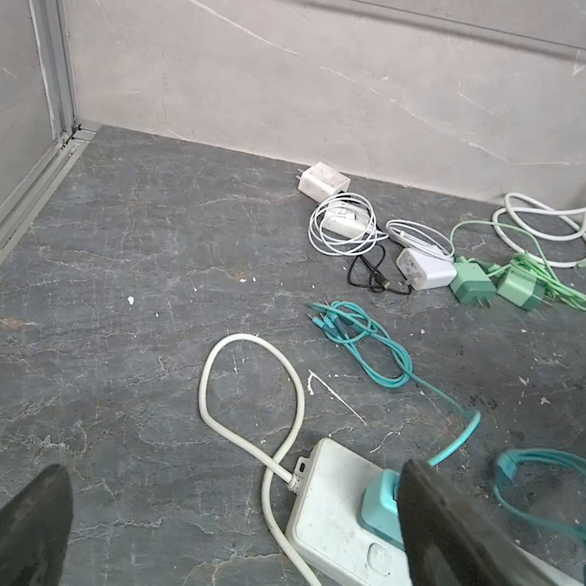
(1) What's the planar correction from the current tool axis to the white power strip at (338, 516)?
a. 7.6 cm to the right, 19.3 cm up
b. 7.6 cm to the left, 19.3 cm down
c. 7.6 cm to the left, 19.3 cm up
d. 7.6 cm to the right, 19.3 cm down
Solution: d
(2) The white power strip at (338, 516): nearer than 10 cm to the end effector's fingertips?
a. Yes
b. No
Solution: b
